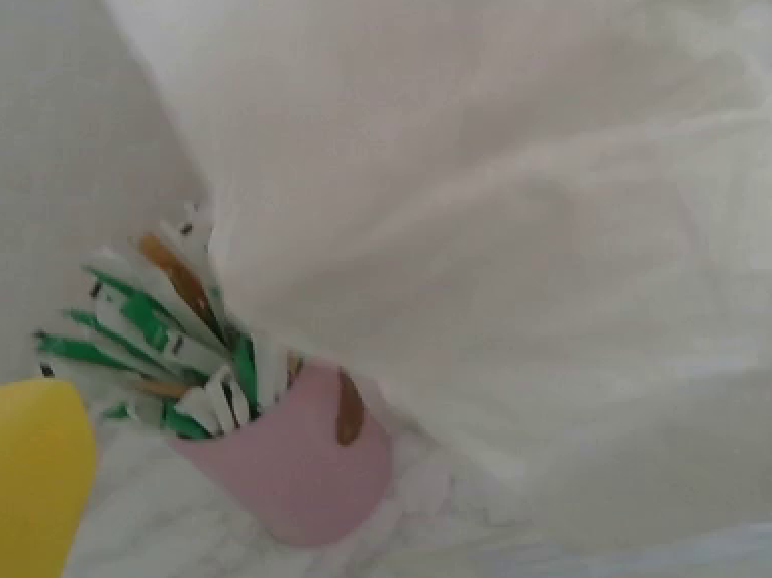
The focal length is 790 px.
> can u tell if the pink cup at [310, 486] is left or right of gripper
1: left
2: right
1
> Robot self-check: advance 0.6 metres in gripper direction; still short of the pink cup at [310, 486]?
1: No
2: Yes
1
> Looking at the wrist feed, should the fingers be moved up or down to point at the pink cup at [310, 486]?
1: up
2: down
2
